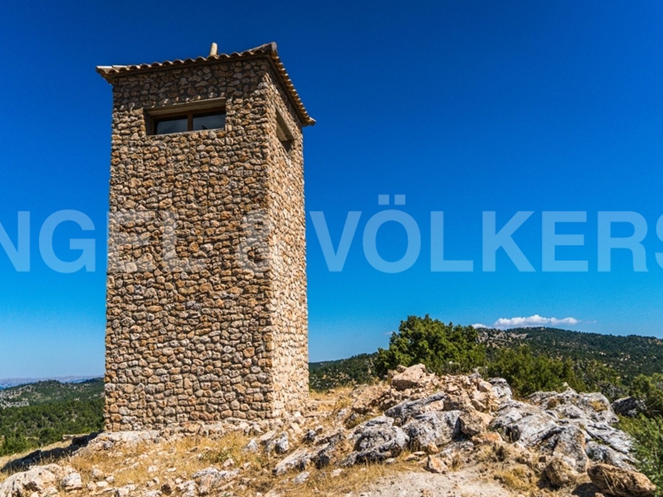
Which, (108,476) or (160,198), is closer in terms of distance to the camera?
(108,476)

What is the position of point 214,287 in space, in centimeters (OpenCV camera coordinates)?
(-247, 83, 1034)

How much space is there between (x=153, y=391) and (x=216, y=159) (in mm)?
5084

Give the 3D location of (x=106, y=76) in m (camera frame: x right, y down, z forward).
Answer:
(-5.15, -3.93, 11.15)

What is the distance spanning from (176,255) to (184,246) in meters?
0.24

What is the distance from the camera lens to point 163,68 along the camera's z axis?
433 inches

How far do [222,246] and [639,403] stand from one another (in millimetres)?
8916

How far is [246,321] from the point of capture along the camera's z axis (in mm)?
10148

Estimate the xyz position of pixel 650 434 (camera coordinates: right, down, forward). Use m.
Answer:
(3.87, 2.27, 6.11)

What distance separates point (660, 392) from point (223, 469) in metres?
9.95

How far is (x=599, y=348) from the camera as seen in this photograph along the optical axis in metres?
50.8

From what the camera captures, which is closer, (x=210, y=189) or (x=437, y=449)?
(x=437, y=449)

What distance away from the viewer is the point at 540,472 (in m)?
5.91

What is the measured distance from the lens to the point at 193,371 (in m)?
10.1

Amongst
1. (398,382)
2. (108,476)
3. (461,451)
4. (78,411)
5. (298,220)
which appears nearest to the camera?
(461,451)

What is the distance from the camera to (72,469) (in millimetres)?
8732

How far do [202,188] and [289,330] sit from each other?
376 cm

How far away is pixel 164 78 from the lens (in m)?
11.1

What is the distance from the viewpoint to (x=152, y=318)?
10.4 meters

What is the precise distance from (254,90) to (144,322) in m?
5.58

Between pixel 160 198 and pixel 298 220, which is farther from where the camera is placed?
pixel 298 220

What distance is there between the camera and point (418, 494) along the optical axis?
5.64m

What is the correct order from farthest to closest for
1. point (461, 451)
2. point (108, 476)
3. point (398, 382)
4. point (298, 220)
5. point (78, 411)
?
point (78, 411)
point (298, 220)
point (398, 382)
point (108, 476)
point (461, 451)
